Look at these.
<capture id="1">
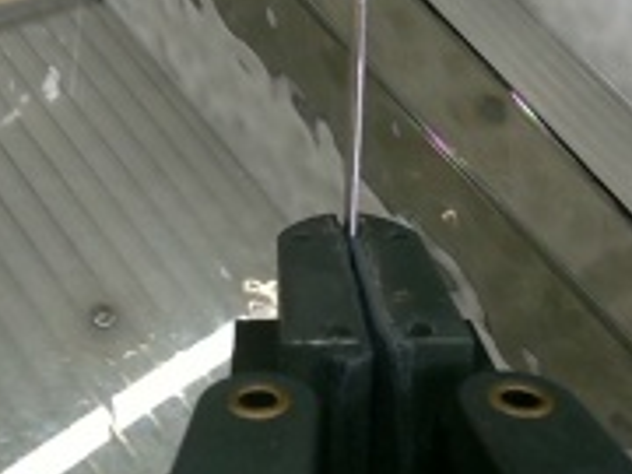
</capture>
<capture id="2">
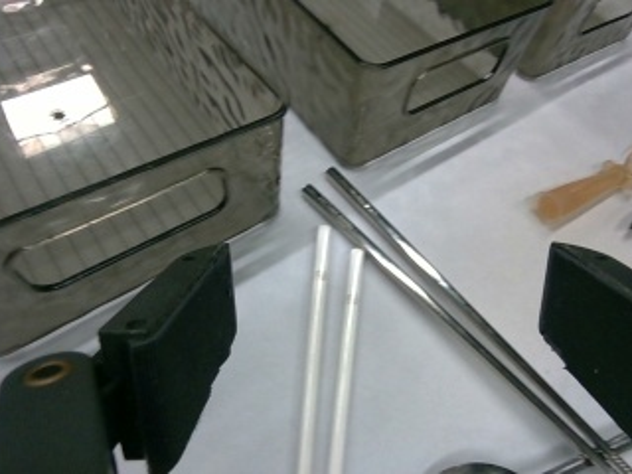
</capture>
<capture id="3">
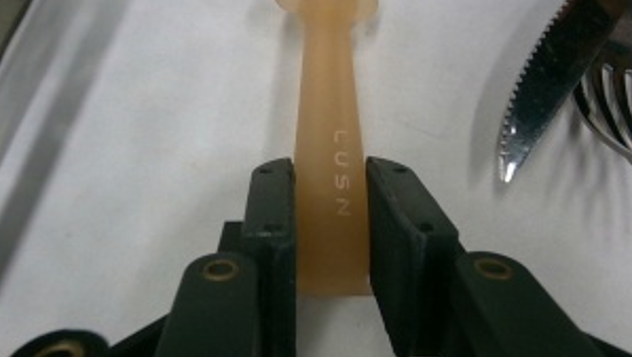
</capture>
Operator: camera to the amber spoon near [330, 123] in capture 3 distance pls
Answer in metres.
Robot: It's 0.091 m away.
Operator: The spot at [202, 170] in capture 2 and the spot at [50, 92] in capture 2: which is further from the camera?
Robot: The spot at [50, 92] in capture 2 sits farther back.
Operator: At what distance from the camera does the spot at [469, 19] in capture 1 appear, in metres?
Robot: Roughly 0.358 m from the viewpoint.
